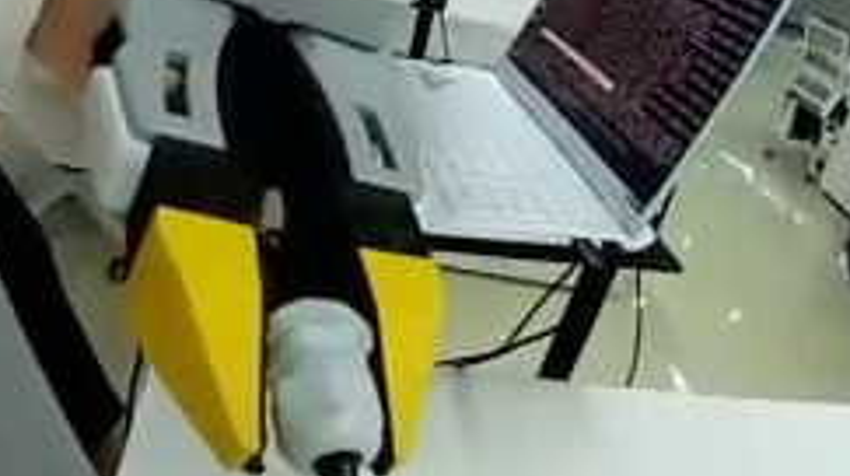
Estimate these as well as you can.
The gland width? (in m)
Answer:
0.020
